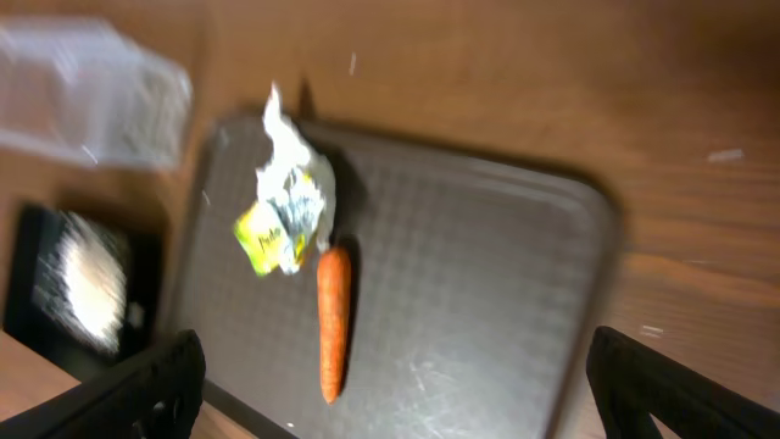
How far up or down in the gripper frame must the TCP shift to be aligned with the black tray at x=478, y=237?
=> down 7.0 cm
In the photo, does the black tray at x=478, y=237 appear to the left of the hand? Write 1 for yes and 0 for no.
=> 0
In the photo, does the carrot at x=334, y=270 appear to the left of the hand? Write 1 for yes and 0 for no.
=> 1
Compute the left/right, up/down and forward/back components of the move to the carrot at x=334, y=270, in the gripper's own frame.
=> left 4.5 cm; down 10.5 cm; forward 21.0 cm
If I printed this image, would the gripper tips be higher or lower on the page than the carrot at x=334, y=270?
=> lower
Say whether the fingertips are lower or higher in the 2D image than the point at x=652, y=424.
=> higher
